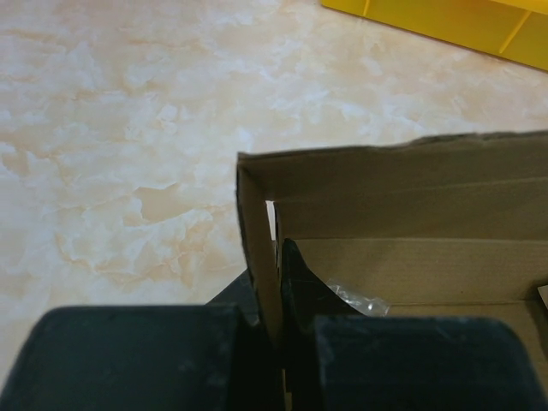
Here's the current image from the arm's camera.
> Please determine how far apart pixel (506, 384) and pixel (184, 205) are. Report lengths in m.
0.216 meters.
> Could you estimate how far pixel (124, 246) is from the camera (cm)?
21.3 centimeters.
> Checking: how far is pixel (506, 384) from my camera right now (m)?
0.029 meters.
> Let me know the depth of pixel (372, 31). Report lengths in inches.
12.4 inches.
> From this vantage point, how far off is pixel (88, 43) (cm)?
29.7 centimeters.
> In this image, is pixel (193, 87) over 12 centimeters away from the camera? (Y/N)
Y.
